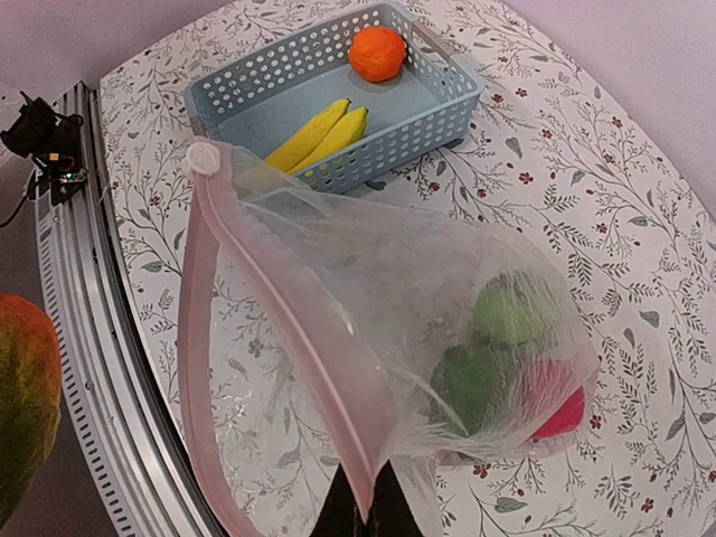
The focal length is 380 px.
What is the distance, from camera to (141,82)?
54.1 cm

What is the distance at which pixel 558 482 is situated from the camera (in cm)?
29.5

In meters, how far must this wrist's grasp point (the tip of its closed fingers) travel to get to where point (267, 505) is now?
0.278

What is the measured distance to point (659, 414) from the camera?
0.300m

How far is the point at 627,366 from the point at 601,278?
3.95 inches

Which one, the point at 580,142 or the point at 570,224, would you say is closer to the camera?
the point at 570,224

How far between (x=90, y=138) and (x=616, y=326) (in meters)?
0.802

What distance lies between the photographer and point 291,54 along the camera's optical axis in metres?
0.432

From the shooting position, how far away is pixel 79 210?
1.504ft

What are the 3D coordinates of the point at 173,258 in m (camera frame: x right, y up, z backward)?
(-0.218, 0.008, -0.413)

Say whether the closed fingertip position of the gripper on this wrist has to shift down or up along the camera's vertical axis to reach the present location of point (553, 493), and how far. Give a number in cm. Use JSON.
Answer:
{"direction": "down", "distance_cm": 16.9}

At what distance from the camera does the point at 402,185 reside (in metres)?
0.415

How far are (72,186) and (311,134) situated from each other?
0.397 meters

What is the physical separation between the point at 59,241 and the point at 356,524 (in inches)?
23.35

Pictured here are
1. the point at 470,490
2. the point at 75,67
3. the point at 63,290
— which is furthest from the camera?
the point at 75,67

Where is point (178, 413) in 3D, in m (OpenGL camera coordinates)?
(-0.190, -0.155, -0.349)

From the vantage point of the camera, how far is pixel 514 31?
1.621 ft

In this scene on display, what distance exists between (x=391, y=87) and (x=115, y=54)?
0.593 meters

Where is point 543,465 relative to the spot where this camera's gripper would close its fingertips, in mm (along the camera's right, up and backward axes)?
(176, -140, -210)

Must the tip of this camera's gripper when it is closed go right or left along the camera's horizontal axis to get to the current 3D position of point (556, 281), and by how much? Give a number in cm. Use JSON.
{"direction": "right", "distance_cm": 20.3}

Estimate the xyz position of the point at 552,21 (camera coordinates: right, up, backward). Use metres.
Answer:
(0.306, 0.388, -0.466)

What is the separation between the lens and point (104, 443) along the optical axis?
0.343m

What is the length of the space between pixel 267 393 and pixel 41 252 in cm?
44.0

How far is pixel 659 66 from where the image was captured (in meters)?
0.345

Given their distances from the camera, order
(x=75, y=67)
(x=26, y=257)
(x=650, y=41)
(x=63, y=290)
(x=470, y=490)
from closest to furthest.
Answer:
(x=470, y=490), (x=650, y=41), (x=63, y=290), (x=26, y=257), (x=75, y=67)

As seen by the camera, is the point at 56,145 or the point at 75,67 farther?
the point at 75,67

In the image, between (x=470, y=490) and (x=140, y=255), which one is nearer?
(x=470, y=490)
